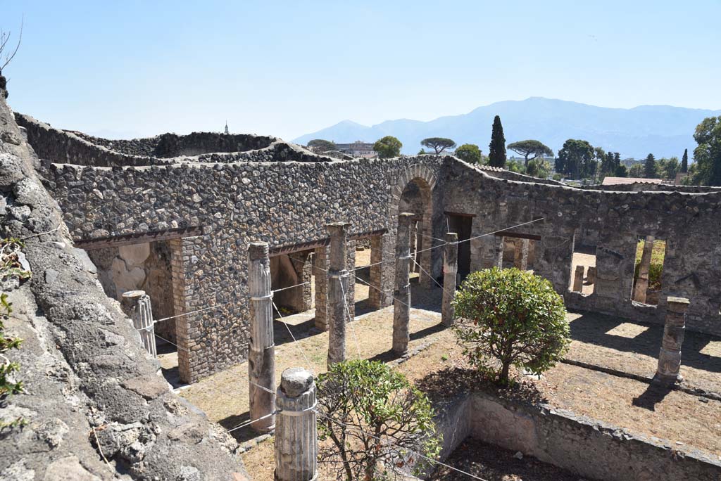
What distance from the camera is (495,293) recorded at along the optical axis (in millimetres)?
9156

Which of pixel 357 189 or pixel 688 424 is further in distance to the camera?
pixel 357 189

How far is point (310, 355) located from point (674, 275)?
1022 centimetres

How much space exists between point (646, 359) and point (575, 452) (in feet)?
13.9

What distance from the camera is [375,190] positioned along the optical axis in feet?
46.1

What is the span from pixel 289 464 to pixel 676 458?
6.15 m

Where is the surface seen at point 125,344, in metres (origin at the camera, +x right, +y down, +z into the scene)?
(-1.39, 0.62, 2.89)

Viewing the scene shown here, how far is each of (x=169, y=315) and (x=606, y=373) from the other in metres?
10.4

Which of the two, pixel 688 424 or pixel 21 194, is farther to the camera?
pixel 688 424

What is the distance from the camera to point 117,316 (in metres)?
3.09

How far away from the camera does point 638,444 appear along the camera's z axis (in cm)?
759

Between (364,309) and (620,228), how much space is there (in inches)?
310

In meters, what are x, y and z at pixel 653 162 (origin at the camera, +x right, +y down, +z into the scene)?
(45.55, -12.22, 75.81)

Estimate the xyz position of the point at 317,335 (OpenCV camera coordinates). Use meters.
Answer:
(-1.12, 2.50, 12.76)

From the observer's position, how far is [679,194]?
521 inches

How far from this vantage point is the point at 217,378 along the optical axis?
10094 mm

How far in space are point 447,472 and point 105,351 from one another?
6.84m

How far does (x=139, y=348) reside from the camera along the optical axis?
299cm

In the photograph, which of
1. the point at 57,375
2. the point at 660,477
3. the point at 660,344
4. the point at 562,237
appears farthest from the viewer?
the point at 562,237

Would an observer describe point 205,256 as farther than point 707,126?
No

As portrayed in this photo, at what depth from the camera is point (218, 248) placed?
9.95m

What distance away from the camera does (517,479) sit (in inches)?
314

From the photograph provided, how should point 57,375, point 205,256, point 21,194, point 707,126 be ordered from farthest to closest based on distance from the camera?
point 707,126 > point 205,256 > point 21,194 > point 57,375
